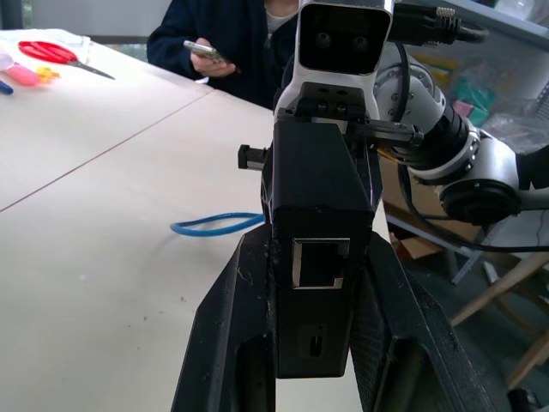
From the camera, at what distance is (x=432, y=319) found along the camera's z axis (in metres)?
0.063

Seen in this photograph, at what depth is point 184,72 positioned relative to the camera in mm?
825

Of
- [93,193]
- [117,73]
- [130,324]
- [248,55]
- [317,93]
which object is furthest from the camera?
[248,55]

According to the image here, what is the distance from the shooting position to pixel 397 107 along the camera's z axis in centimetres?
24.9

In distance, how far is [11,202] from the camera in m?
0.300

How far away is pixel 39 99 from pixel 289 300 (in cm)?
52.8

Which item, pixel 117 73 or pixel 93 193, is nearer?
pixel 93 193

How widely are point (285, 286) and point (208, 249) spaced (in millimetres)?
263

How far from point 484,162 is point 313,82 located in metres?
0.203

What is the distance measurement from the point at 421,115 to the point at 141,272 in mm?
261

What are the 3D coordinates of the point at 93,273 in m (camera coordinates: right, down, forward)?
(-0.146, 0.053, 0.269)

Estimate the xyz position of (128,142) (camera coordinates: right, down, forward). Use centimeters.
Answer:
(-19.5, -8.7, 44.7)

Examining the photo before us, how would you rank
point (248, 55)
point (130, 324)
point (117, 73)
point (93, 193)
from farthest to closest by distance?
point (248, 55), point (117, 73), point (93, 193), point (130, 324)

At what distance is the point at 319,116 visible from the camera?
0.521ft

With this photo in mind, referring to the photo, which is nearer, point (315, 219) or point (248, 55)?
point (315, 219)

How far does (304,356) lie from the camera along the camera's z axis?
89mm

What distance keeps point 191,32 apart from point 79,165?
63.4 centimetres

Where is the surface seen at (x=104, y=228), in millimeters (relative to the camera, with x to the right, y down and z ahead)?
(-158, 20, 310)

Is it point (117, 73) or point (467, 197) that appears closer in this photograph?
point (467, 197)

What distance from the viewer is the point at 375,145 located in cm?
16.6

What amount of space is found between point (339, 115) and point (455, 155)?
0.180 meters

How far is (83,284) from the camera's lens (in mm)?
258

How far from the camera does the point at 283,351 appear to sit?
88 millimetres
